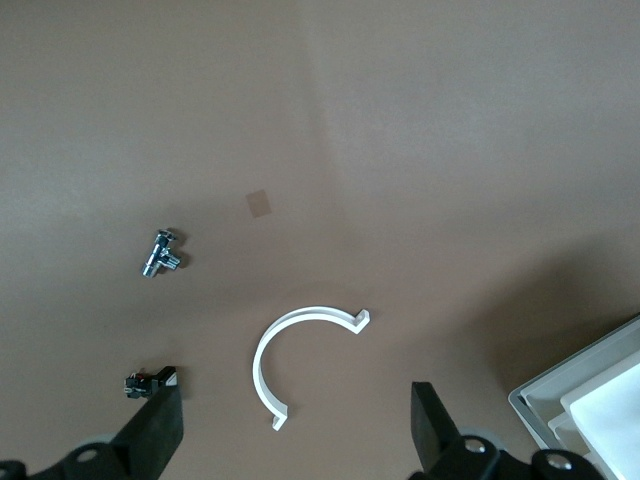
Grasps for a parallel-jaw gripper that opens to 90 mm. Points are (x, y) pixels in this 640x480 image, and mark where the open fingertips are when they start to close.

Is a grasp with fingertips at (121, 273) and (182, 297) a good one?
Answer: No

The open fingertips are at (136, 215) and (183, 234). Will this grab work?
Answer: No

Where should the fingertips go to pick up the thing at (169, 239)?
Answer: [[143, 247], [189, 265]]

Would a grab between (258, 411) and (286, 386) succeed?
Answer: Yes

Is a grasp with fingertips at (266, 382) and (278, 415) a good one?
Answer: No

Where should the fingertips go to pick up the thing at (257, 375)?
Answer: [[258, 327], [277, 340]]

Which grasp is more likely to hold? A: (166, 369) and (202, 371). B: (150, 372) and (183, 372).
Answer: B

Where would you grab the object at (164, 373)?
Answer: [[166, 361], [167, 384]]

